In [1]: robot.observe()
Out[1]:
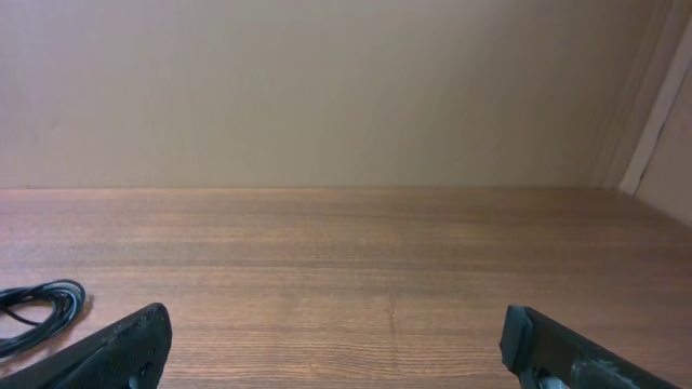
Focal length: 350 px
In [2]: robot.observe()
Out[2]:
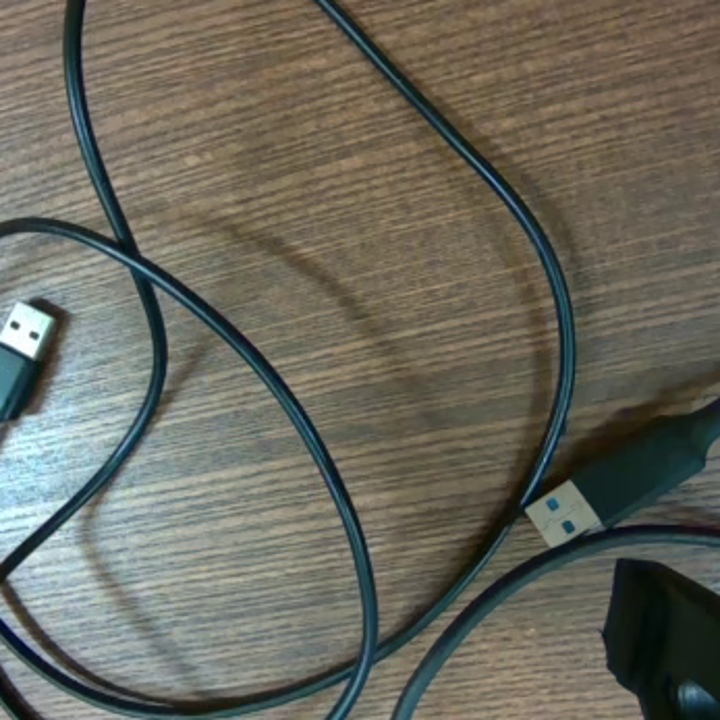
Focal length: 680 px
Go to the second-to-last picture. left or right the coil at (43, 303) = left
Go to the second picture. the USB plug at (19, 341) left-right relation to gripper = left
